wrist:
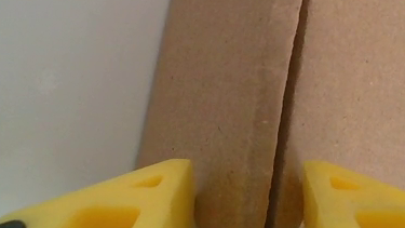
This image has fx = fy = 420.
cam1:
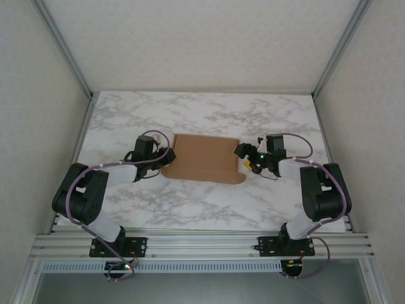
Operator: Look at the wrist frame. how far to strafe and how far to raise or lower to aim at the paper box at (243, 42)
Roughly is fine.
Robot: left 0 inches, up 1 inch
